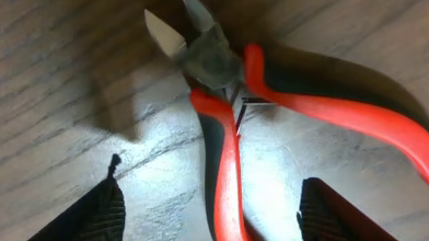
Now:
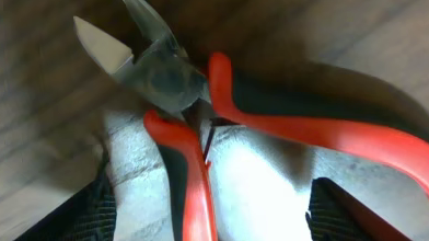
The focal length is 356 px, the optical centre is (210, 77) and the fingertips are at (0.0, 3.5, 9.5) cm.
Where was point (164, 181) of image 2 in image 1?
[200, 152]
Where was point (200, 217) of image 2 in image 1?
[229, 183]
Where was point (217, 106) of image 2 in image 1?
[251, 85]
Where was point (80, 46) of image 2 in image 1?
[147, 32]
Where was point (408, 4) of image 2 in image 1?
[402, 12]
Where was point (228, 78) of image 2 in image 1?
[261, 63]
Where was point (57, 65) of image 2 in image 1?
[122, 49]
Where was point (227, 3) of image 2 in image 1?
[259, 6]
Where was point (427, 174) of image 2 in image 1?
[418, 152]
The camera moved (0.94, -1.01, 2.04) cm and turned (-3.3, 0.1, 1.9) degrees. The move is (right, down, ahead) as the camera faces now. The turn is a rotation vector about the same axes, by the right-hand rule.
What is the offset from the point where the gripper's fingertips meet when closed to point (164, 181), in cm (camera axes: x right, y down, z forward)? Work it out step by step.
In image 1: (200, 152)
Lens distortion: small
Corrected for the turn = (200, 152) rotated by (3.3, -0.1, -1.9) degrees = (202, 131)
Parallax in y = 131 - 181 = -50 px
Pixels from centre = 131 - 77 = 54 px
Depth = (focal length × move down - pixels from centre × move ahead) / parallax = (356 × (-1.01) - 54 × 2.04) / (-50) = (-359.56 - 110.16) / (-50) = -469.72 / (-50) = 9.4 cm
Right of the camera = (x - centre x) × depth / focal length = (164 - 210) × 9.4 / 356 = -1.2 cm
Down from the camera = (y - centre y) × depth / focal length = (181 - 77) × 9.4 / 356 = 2.7 cm
From the fingertips = (right, down, depth) - fingertips = (-1.2, 2.7, 9.4) - (0.0, 3.5, 9.5) = (-1.2, -0.8, -0.1) cm
Would closing now pinch that exact spot? yes
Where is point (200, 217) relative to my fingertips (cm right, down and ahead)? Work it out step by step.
In image 1: (229, 183)
Lens distortion: small
Corrected for the turn = (229, 183) rotated by (3.3, -0.1, -1.9) degrees = (231, 160)
Parallax in y = 160 - 217 = -57 px
Pixels from centre = 160 - 77 = 83 px
Depth = (focal length × move down - pixels from centre × move ahead) / parallax = (356 × (-1.01) - 83 × 2.04) / (-57) = (-359.56 - 169.32) / (-57) = -528.88 / (-57) = 9.3 cm
Right of the camera = (x - centre x) × depth / focal length = (200 - 210) × 9.3 / 356 = -0.3 cm
Down from the camera = (y - centre y) × depth / focal length = (217 - 77) × 9.3 / 356 = 3.7 cm
From the fingertips = (right, down, depth) - fingertips = (-0.3, 3.7, 9.3) - (0.0, 3.5, 9.5) = (-0.3, 0.2, -0.2) cm
Would closing now pinch that exact spot? yes
